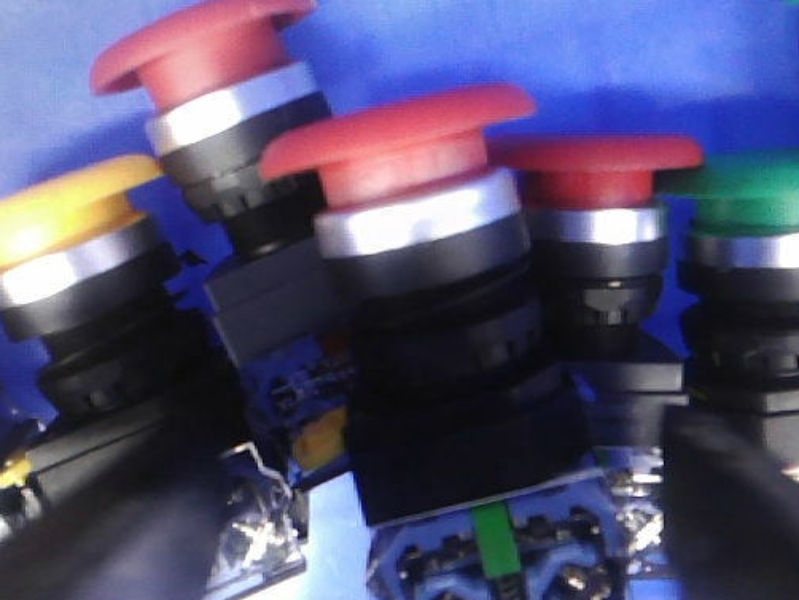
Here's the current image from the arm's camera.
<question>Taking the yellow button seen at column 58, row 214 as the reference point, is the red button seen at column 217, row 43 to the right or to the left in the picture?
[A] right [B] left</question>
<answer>A</answer>
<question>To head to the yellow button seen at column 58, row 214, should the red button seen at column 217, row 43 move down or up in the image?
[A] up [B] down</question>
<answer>B</answer>
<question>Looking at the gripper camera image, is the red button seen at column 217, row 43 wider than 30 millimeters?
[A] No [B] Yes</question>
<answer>A</answer>
